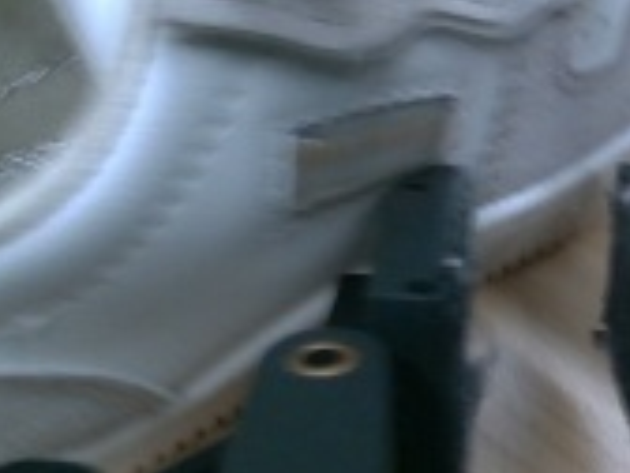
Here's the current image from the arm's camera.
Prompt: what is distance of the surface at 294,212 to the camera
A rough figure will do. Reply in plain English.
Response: It's roughly 9cm from the lens.

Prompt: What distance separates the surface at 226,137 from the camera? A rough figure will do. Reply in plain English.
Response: Around 8cm.

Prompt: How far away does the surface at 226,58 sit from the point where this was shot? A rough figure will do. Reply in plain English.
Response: Looks like 8cm.

